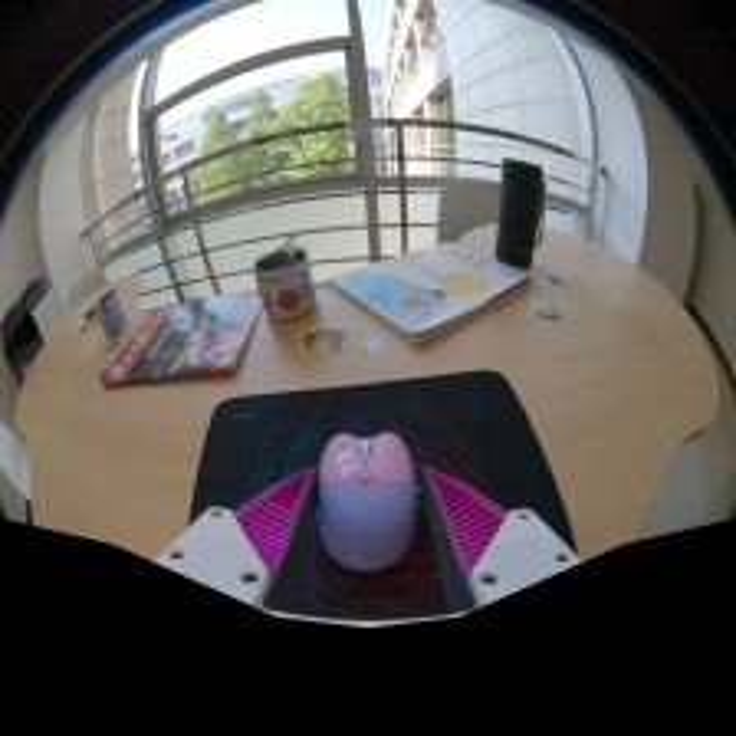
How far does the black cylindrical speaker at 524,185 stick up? 19.6 cm
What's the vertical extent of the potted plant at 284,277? 9.1 cm
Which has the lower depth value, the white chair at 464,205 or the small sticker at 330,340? the small sticker
